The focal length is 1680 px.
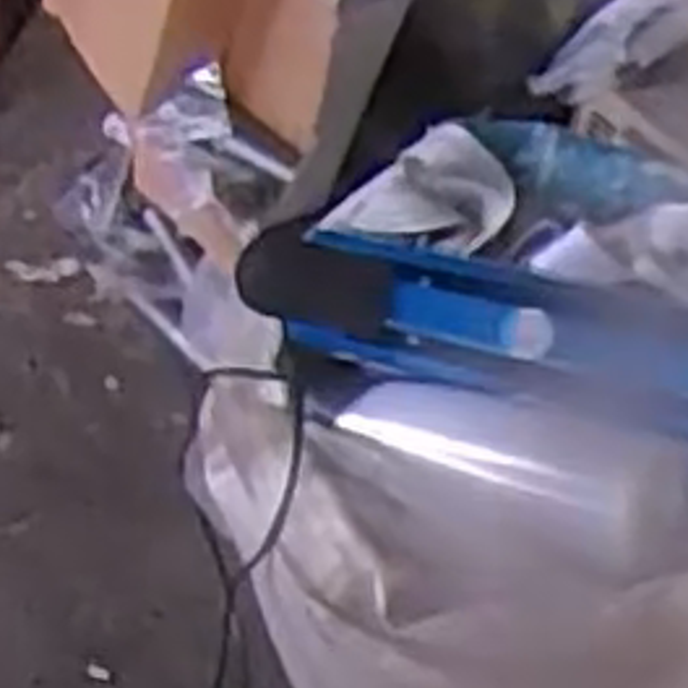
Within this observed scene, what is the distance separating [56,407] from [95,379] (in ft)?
0.147

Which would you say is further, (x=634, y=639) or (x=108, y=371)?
(x=108, y=371)

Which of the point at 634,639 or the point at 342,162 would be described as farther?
the point at 342,162

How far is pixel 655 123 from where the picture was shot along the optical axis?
1.202 meters

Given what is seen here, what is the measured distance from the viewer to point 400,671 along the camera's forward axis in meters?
0.832

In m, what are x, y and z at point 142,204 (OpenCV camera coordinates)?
(-0.168, -0.116, 1.393)

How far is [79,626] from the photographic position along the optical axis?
124.2cm

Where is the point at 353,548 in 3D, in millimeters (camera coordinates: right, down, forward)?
(4, 98, 811)

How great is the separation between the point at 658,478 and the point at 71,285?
67.6 cm

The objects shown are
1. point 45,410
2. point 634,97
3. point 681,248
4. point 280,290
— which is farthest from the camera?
point 45,410

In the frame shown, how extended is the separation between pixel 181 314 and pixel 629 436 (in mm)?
580

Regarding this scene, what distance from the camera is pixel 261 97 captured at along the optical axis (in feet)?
4.283

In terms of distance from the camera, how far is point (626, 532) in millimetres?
843

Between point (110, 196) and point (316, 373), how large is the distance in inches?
22.19

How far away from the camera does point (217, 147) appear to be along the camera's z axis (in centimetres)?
131.3

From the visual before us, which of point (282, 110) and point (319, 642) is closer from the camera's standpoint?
point (319, 642)

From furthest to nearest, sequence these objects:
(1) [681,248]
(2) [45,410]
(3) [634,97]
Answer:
1. (2) [45,410]
2. (3) [634,97]
3. (1) [681,248]

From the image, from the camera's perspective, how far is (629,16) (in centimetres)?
118.8

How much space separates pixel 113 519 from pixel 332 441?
0.459 meters

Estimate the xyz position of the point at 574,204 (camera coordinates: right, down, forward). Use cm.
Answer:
(13.4, -8.1, 99.1)

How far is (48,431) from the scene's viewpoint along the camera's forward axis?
1.320 m

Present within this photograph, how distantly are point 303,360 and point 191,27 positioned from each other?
1.644ft

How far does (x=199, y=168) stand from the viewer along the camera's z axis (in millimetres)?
1311
